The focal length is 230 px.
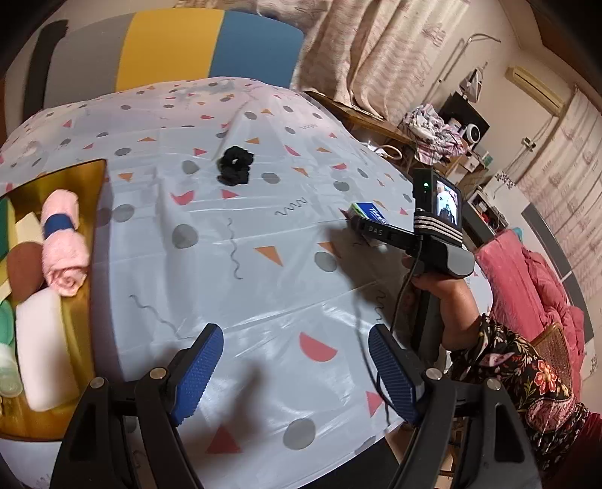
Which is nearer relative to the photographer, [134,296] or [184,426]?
[184,426]

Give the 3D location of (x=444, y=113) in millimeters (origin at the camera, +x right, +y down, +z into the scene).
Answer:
(1483, -1495, 1590)

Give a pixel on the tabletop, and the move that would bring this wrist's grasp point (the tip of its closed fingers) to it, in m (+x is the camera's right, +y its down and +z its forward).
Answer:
[263,286], offset (-0.031, -0.011, 0.098)

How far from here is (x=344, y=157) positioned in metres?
0.50

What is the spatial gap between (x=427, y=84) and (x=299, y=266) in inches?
83.19

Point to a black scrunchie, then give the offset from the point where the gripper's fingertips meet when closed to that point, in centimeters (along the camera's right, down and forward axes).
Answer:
(234, 170), offset (-9.1, -17.2, 18.6)

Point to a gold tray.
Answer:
[81,320]

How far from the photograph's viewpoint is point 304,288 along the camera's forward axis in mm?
245

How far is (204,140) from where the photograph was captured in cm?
36.7

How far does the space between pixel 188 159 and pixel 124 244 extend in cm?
18.5

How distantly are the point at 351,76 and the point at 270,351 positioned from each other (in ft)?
4.21

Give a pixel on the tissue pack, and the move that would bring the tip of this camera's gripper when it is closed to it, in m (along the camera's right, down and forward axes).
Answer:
(371, 211), offset (0.121, -0.116, 0.219)

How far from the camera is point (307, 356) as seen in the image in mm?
196

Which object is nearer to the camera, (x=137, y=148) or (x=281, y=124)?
(x=137, y=148)

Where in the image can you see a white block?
(41, 350)

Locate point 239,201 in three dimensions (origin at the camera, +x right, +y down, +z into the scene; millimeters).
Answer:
(-75, -81, 294)

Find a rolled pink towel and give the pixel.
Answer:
[64,250]

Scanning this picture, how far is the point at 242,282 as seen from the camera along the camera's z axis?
0.22 metres

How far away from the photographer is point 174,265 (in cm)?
19.9

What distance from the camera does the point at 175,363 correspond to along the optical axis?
0.258ft

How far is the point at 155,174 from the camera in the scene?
0.26 meters

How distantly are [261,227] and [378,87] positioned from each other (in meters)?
1.32

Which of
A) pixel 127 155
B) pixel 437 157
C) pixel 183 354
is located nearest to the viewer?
pixel 183 354
